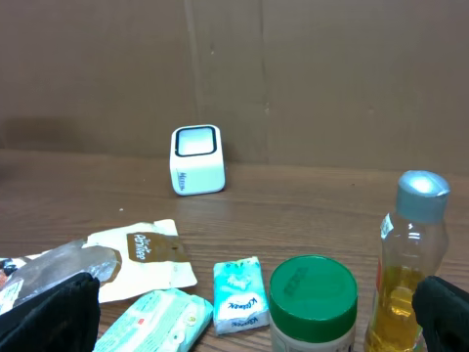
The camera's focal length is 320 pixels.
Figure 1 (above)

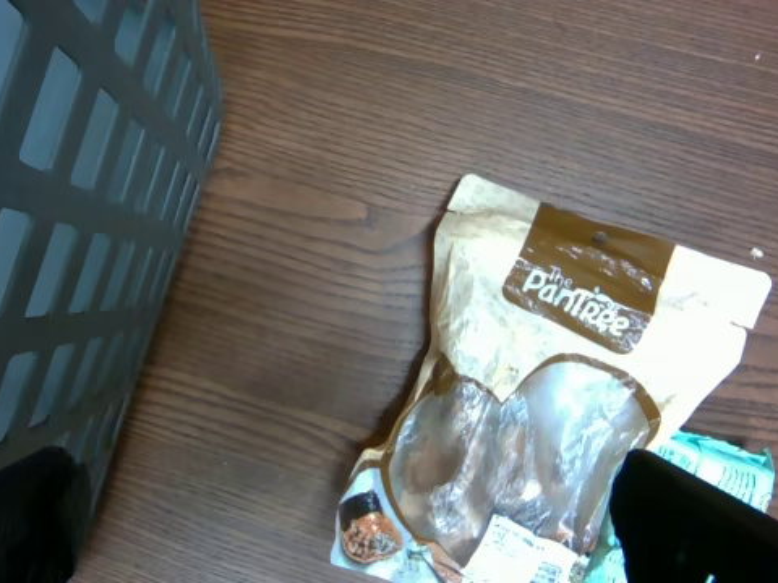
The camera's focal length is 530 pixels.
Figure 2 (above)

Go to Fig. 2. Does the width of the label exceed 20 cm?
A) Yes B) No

B) No

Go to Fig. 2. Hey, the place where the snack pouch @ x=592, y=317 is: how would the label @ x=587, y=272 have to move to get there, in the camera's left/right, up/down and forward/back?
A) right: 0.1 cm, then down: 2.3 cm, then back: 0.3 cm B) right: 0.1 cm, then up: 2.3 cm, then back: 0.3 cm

A) right: 0.1 cm, then down: 2.3 cm, then back: 0.3 cm

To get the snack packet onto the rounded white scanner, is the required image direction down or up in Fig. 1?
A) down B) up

B) up

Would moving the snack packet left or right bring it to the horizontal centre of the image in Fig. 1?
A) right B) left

A) right

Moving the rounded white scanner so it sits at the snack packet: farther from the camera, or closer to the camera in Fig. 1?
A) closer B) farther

A) closer

